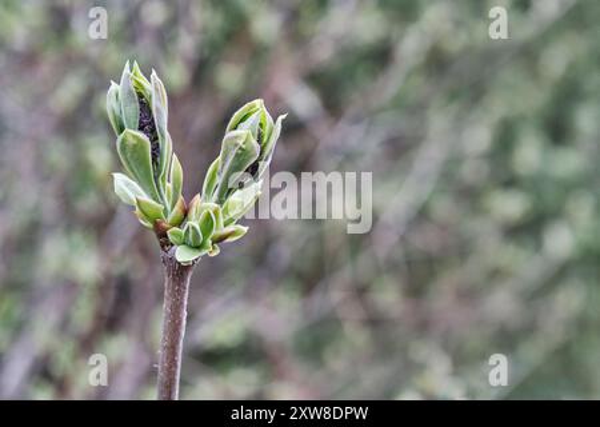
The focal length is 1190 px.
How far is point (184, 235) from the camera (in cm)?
24.7
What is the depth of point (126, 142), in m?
0.247
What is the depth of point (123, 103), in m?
0.256
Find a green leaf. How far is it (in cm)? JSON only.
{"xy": [235, 160], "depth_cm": 25.1}
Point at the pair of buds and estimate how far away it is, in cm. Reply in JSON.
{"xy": [166, 168], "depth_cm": 25.3}
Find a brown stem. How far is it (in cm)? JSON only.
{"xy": [172, 324], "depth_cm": 24.5}
